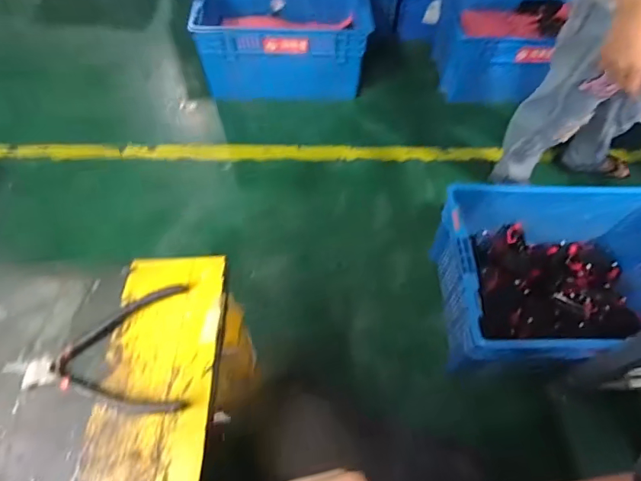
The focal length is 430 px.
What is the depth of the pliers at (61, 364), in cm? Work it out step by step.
Edges: (22, 388), (189, 284)
True span across the view ≈ 16.8 cm
Apparent span = √((189 − 22)² + (388 − 284)²) = 197 px
Distance = focal length × true span ÷ apparent span = 430 × 16.8 ÷ 197 = 36.7 cm
